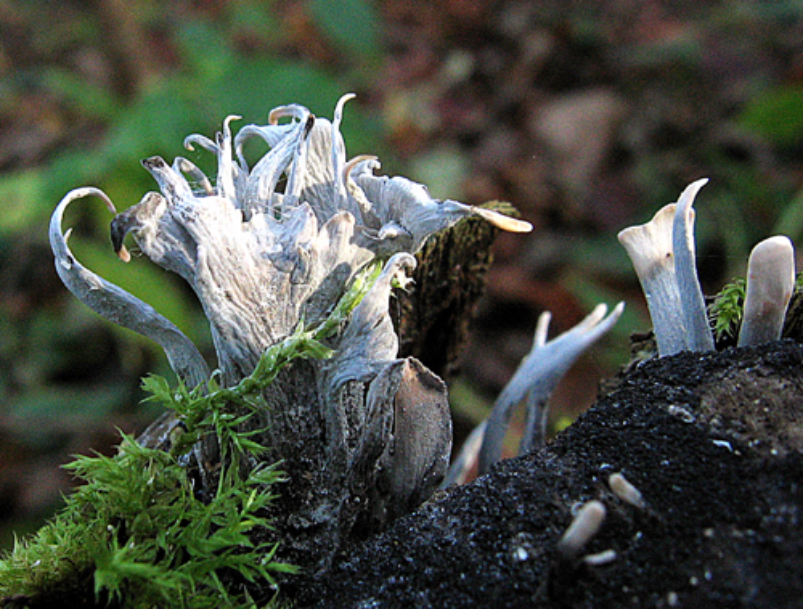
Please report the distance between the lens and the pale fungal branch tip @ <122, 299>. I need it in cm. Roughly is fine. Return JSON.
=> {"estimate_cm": 12}
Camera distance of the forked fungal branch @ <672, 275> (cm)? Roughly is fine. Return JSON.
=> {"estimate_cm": 13}
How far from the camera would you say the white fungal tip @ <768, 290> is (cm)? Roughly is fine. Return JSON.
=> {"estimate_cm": 11}
